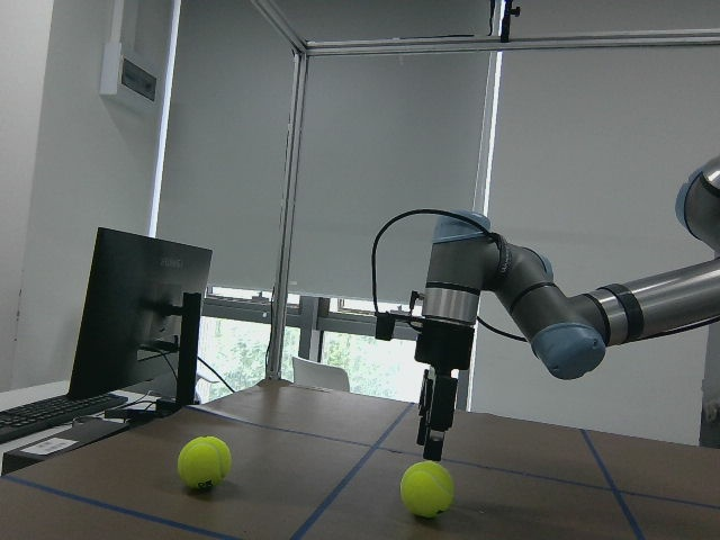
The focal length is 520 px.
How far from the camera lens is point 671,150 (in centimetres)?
222.3

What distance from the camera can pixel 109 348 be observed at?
100.5 centimetres

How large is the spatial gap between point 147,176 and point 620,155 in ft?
7.589

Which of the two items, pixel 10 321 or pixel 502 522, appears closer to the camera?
pixel 502 522

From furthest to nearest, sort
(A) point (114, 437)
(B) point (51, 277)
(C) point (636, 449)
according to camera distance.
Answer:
(B) point (51, 277) > (C) point (636, 449) > (A) point (114, 437)

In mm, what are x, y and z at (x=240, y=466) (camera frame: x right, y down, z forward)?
(-179, 291, 782)

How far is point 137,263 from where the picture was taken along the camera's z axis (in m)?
1.070

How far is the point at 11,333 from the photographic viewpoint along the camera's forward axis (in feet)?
6.861

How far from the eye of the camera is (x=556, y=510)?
0.730 meters

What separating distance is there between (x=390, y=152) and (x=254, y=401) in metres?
1.692

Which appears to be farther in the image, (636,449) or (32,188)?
(32,188)

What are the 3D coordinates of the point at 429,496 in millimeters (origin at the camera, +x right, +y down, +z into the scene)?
(86, 280, 652)

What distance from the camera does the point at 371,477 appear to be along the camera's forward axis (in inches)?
30.99

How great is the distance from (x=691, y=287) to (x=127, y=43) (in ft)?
8.781

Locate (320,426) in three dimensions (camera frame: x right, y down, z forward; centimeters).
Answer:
(-7.8, 30.0, 101.4)

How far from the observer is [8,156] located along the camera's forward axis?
6.972ft

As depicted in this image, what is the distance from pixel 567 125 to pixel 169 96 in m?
2.062

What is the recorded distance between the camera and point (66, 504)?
609 mm

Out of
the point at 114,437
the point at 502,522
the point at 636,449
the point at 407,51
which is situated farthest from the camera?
the point at 407,51

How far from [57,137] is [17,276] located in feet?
1.989

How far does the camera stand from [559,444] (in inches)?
41.41

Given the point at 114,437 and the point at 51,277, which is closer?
the point at 114,437

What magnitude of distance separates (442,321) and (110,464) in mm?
510
